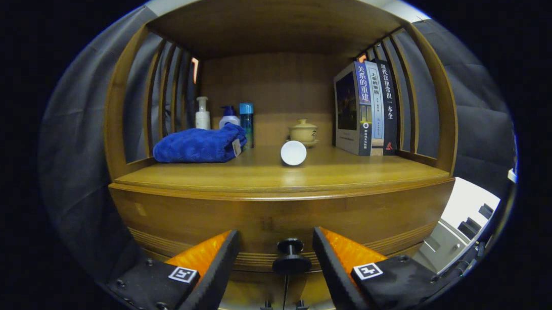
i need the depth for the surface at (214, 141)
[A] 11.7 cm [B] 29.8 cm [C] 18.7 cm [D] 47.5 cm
[B] 29.8 cm
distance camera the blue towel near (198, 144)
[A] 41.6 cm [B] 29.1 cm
[B] 29.1 cm
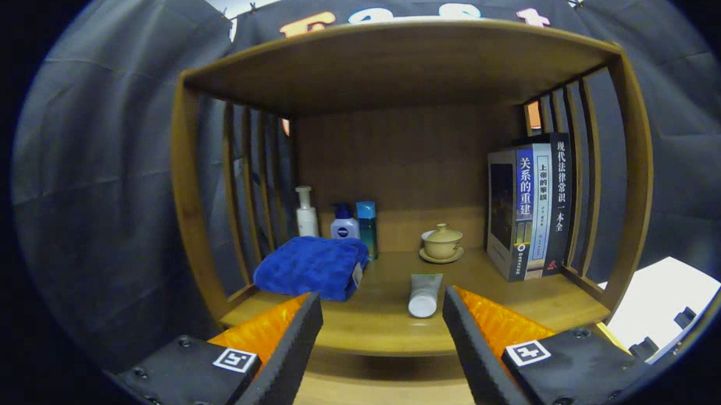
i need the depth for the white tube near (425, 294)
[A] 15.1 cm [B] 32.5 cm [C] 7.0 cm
[B] 32.5 cm
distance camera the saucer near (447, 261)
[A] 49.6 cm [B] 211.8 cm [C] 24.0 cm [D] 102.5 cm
[A] 49.6 cm
